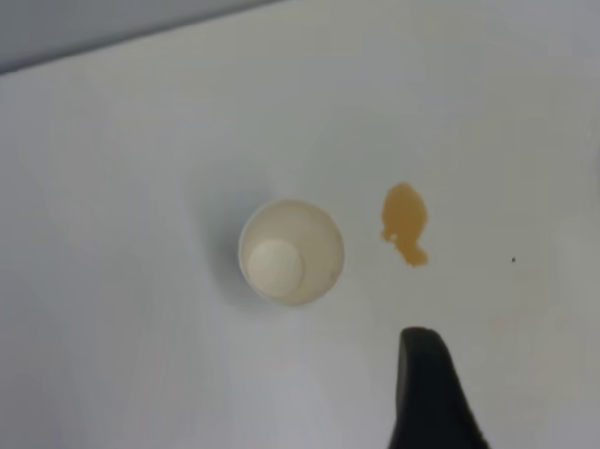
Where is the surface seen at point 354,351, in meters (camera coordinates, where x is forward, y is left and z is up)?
(0.608, -0.056, -0.130)

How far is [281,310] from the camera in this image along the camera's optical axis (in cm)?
60.5

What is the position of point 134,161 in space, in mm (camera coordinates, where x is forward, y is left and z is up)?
(611, 168, 64)

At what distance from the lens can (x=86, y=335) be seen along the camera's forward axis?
57.1 cm

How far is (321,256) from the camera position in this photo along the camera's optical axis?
0.609m

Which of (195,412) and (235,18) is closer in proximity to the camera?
(195,412)

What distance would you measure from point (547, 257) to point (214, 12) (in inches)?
17.87

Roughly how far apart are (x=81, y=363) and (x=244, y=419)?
16.3cm

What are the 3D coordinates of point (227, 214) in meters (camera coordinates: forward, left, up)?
(0.616, 0.074, 0.010)

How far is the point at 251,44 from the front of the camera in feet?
2.158

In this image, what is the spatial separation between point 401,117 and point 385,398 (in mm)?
305

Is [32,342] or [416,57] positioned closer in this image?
[32,342]

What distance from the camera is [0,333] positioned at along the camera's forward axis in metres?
0.560

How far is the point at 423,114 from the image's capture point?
67.4 cm

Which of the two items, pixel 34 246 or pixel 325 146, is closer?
pixel 34 246

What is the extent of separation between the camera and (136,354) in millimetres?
575

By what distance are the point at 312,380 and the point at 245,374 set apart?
2.66 inches

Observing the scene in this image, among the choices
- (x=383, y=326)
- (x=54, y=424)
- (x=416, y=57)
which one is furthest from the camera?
(x=416, y=57)

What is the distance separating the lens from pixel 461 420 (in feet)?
0.291

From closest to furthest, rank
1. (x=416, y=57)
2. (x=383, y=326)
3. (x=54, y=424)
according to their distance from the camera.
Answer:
1. (x=54, y=424)
2. (x=383, y=326)
3. (x=416, y=57)

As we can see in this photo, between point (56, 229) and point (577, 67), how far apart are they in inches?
24.05

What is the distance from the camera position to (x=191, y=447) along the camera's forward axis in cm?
56.5

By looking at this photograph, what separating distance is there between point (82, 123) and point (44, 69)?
6.7cm
